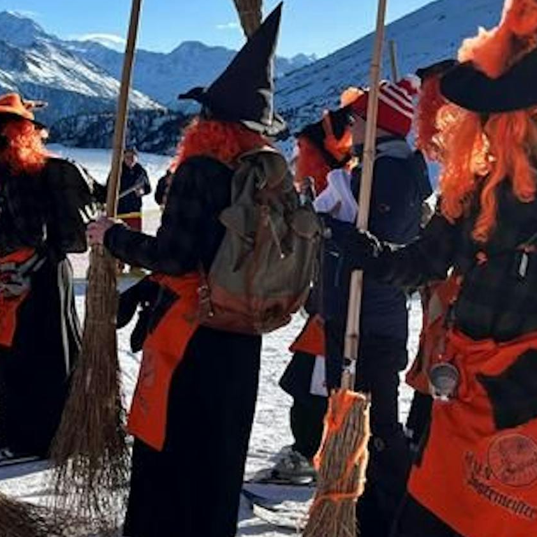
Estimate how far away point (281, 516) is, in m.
4.109
